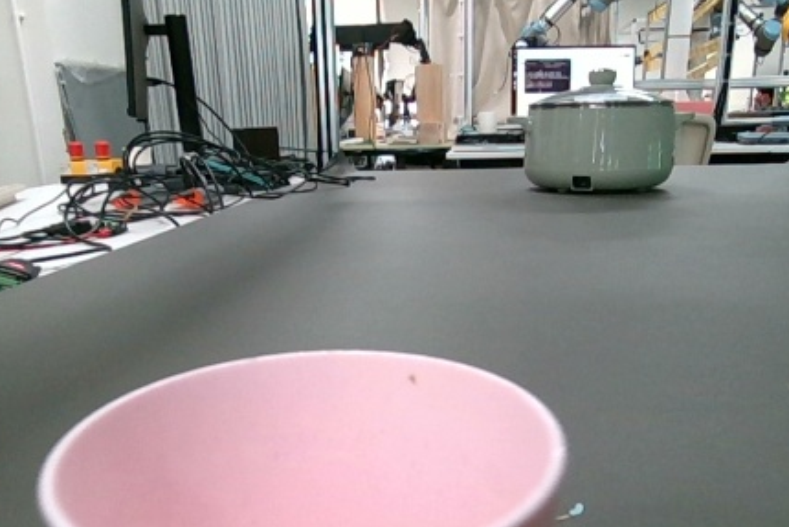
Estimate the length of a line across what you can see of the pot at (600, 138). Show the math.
Actual size ≈ 23.5 cm
Edge pixels: (527, 131), (676, 131)
Apparent size = 676 - 527 = 149 px
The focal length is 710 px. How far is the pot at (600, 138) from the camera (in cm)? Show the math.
Depth = focal length × actual size / apparent size = 710 × 23.5 / 149 = 112.0 cm
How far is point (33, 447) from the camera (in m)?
0.30
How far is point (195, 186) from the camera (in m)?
1.22
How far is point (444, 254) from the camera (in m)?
0.68
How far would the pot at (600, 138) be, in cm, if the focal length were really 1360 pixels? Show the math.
Depth = focal length × actual size / apparent size = 1360 × 23.5 / 149 = 214.5 cm
